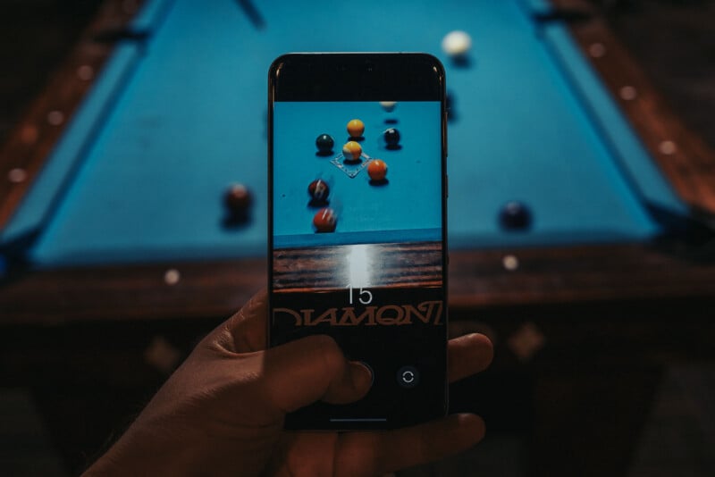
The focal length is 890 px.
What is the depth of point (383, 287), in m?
0.366
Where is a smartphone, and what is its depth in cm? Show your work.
Location: (362, 227)
Edge pixels: (349, 55), (378, 428)
Size in the image = √((378 - 349)² + (428 - 55)²) = 374 px
Actual size ≈ 15.3 cm
Distance = focal length × actual size / size in the image = 890 × 15.3 / 374 = 36.4 cm
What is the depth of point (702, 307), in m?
0.488
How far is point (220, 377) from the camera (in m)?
0.351
